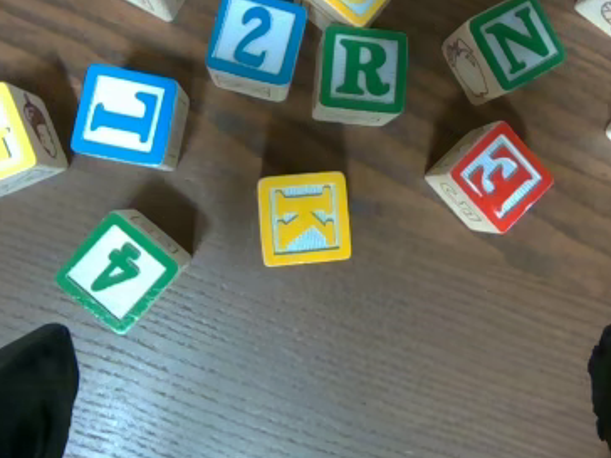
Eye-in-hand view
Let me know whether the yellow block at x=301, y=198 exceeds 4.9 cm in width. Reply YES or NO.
NO
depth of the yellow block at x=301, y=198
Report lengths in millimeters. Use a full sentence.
Along the camera's viewing axis, the yellow block at x=301, y=198 is 185 mm out.
